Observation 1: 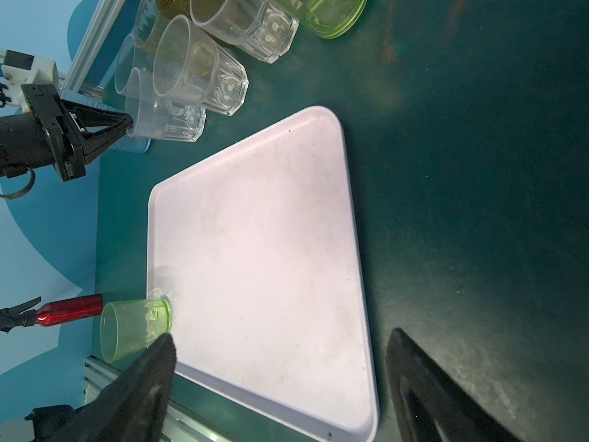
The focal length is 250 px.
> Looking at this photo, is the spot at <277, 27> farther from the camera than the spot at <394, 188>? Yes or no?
Yes.
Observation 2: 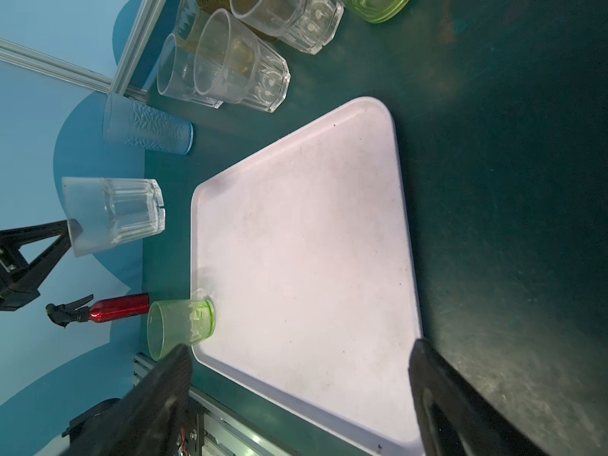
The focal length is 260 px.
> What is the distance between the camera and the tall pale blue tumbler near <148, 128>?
43.9 cm.
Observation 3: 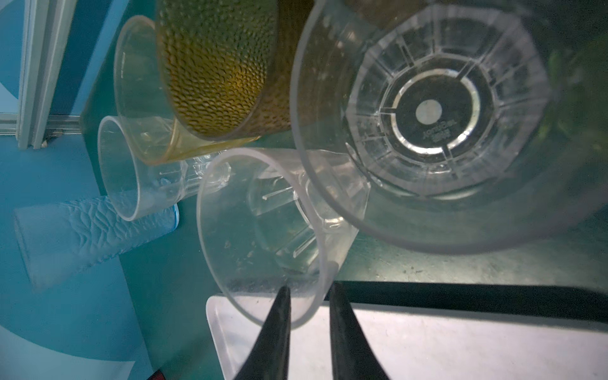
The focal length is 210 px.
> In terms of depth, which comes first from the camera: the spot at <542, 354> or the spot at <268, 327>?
The spot at <268, 327>.
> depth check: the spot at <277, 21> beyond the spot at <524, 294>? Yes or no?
No.
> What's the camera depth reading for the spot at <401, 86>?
13.4 cm.
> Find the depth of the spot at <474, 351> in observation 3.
13.3 cm.
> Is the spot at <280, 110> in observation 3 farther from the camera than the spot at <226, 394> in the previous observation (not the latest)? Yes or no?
No.
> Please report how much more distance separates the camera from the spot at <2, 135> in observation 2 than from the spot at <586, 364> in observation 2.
41.7 cm.
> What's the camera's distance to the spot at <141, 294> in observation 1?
46.3 cm.
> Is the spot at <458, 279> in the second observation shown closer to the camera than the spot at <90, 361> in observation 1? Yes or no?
Yes.
